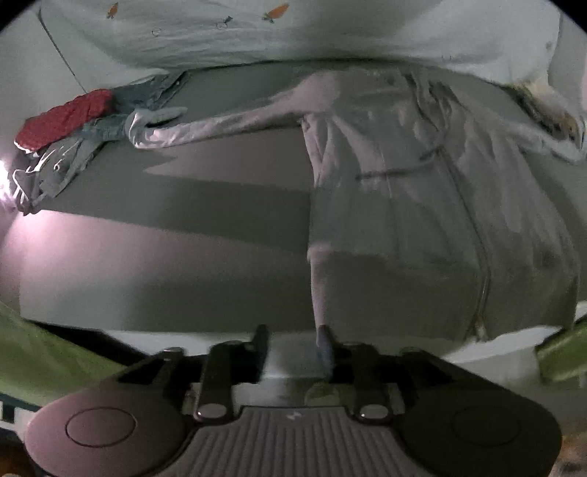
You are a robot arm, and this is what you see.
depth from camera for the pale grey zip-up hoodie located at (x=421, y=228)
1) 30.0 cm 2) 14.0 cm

1)

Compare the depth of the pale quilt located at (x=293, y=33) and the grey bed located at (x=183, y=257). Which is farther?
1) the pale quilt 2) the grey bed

1)

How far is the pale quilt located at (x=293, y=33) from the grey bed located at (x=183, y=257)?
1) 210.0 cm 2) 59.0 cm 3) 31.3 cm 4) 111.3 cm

2)

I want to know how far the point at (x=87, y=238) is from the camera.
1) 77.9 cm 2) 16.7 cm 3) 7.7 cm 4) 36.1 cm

4)

